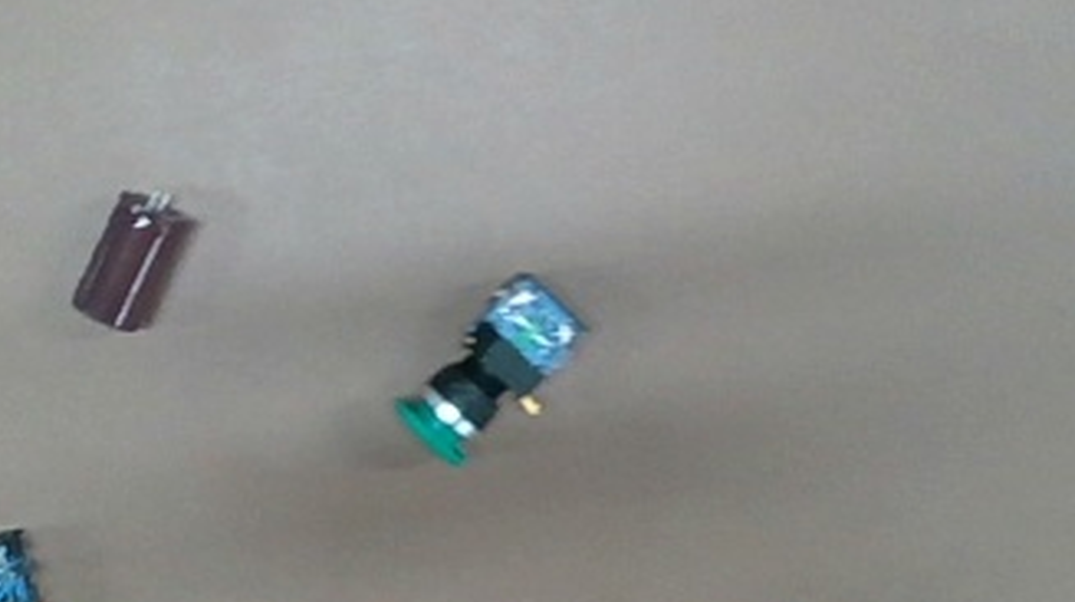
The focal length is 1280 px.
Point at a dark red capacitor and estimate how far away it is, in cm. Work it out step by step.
Pixel: (136, 258)
Endpoints: (105, 325), (164, 196)
Apparent span = sqrt((164 - 105)^2 + (325 - 196)^2) = 142 px
Real span: about 5.7 cm
Depth = focal length * real span / apparent span = 1280 * 5.7 / 142 = 51.4 cm
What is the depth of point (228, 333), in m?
0.54
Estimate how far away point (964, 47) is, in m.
0.52
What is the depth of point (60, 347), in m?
0.54
